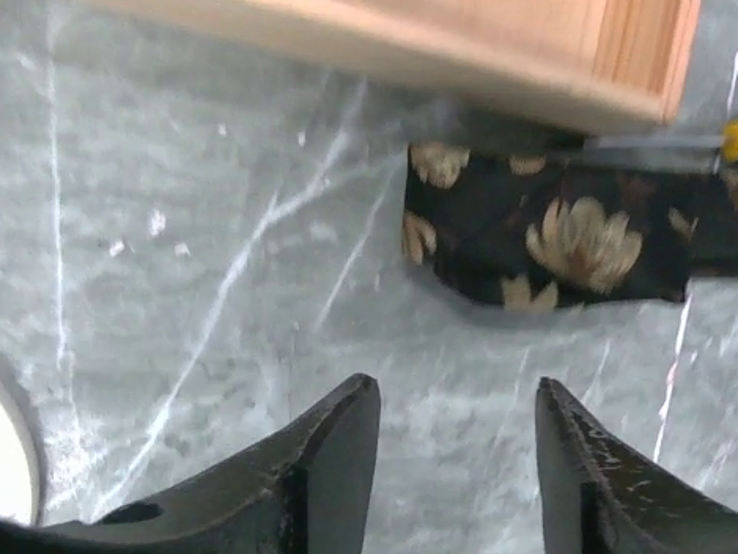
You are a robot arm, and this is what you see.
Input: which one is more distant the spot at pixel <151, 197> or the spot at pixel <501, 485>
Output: The spot at pixel <501, 485>.
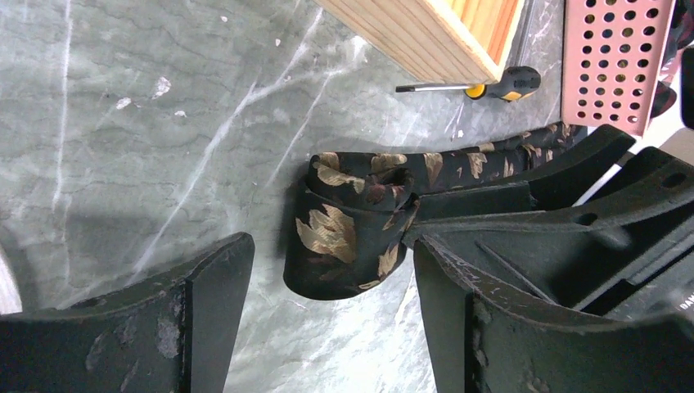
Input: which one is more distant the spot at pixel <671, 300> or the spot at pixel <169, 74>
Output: The spot at pixel <671, 300>.
